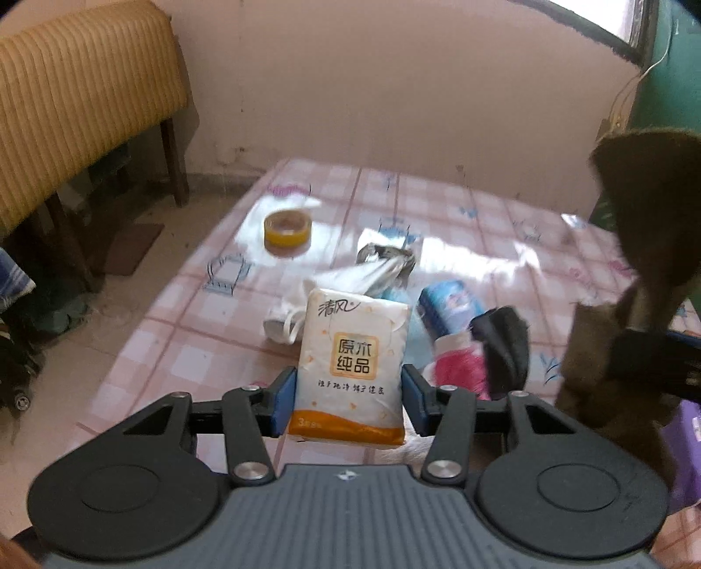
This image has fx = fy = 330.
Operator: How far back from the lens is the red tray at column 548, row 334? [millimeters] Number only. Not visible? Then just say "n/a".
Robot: n/a
Operator: Give the pixel coordinates of the yellow tape roll. Not visible? Then just say "n/a".
Robot: column 286, row 230
Operator: What's the as-the-crow-flies distance from the spot at pixel column 503, row 331 to the pink checked table at column 183, row 337? [millimeters] Number only. Not visible? Then just say "n/a".
Robot: 304
